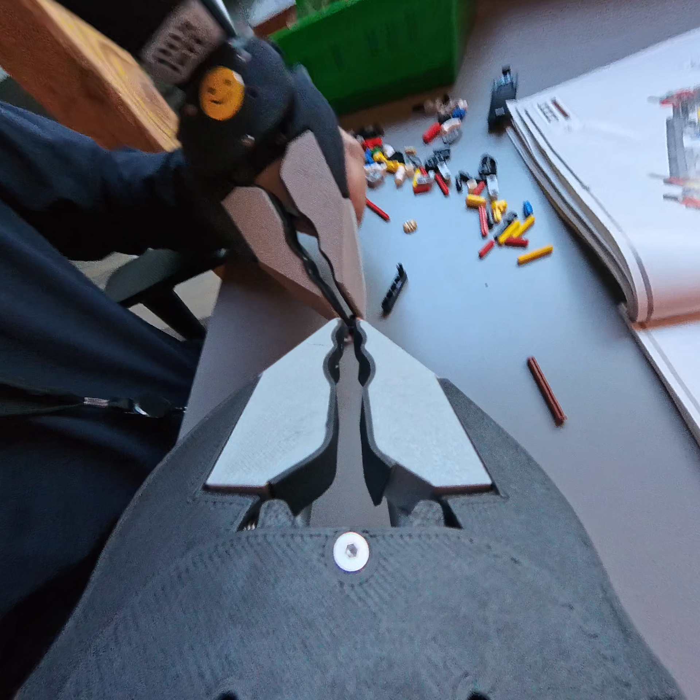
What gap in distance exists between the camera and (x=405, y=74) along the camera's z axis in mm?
357

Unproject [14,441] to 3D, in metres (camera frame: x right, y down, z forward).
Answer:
(-0.233, 0.064, 0.204)

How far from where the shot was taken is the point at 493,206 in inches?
9.39

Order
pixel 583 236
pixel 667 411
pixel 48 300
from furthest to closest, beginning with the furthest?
pixel 48 300 → pixel 583 236 → pixel 667 411

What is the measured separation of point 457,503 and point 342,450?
14.2cm

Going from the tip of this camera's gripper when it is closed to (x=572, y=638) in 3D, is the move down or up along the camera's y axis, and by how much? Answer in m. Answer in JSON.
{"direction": "down", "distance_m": 0.054}

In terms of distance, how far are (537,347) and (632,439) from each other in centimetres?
6.4

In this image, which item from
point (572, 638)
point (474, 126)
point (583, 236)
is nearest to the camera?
point (572, 638)

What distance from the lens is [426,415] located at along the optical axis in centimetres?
8.2

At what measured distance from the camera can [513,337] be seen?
191mm

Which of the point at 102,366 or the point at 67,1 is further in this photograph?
the point at 102,366

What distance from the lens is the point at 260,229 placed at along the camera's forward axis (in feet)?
0.536

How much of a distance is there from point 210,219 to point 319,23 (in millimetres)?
335

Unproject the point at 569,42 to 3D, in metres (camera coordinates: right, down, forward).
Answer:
(0.235, -0.329, 0.314)

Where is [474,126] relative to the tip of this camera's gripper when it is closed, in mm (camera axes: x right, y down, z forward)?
(130, -218, 153)

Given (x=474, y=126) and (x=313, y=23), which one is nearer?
(x=474, y=126)

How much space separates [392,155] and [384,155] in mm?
13

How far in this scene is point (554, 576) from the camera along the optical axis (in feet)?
0.165

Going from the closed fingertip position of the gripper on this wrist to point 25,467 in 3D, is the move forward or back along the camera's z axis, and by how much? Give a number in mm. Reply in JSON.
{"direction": "forward", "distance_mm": 53}

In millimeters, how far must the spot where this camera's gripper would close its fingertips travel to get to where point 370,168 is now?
252

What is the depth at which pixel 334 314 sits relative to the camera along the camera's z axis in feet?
0.532

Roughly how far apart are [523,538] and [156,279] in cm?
49.3

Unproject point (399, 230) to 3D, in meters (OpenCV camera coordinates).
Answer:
(0.046, -0.111, 0.275)

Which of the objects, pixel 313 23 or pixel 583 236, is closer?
pixel 583 236

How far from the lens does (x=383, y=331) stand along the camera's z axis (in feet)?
0.751

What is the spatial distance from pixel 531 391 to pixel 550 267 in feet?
0.307

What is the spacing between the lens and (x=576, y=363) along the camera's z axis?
17.1cm
